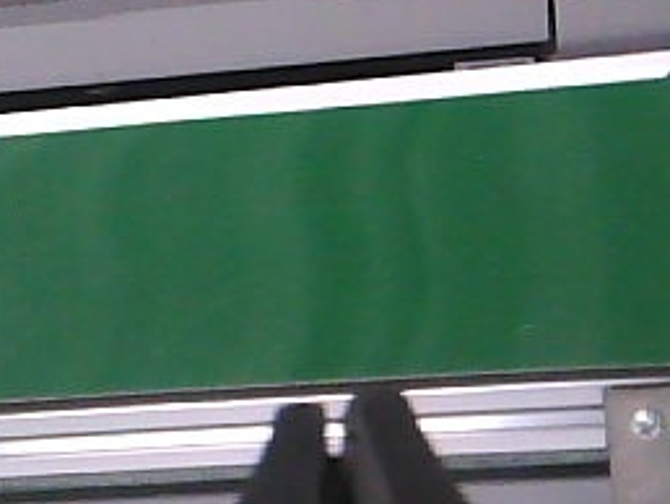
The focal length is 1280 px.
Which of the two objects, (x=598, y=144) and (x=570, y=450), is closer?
(x=570, y=450)

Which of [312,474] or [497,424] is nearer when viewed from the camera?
[312,474]

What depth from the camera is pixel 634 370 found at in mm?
300

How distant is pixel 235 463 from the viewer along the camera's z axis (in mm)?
323

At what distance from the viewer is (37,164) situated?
1.408ft

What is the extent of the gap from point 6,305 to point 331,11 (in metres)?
0.297

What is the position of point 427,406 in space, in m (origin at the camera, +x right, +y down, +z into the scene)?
(0.022, 0.036, 0.308)

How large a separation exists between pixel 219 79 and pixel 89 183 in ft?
0.774

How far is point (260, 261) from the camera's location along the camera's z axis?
1.184ft

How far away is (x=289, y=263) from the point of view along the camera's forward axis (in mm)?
357

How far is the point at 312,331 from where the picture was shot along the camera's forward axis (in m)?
0.329

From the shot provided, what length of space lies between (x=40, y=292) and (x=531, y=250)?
13.8cm

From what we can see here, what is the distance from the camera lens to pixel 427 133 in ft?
1.344

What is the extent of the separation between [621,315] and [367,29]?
12.94 inches

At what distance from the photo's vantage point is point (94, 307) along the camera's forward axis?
352mm

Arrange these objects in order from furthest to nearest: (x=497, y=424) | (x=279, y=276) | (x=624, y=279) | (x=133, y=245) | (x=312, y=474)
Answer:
(x=133, y=245)
(x=279, y=276)
(x=624, y=279)
(x=497, y=424)
(x=312, y=474)

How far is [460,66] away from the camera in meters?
0.624

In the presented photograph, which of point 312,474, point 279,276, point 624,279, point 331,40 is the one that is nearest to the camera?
point 312,474

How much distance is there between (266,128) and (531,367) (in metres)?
0.158

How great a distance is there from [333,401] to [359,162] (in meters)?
0.112

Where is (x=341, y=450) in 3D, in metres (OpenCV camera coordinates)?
(0.001, 0.016, 0.104)

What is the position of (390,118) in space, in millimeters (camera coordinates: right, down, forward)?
(19, -44, 422)

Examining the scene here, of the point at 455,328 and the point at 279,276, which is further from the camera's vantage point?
the point at 279,276
